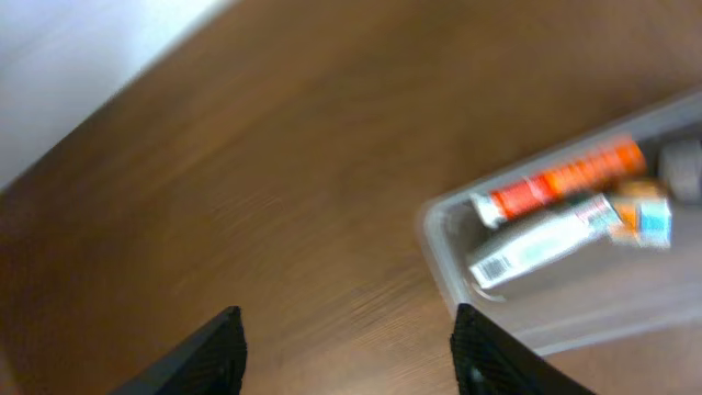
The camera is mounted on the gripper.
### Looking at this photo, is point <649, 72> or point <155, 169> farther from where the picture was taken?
point <155, 169>

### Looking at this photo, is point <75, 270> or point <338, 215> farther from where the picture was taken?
point <75, 270>

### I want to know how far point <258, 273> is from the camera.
42.9 cm

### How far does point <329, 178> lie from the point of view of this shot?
40.2 cm

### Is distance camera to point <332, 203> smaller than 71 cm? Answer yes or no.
yes

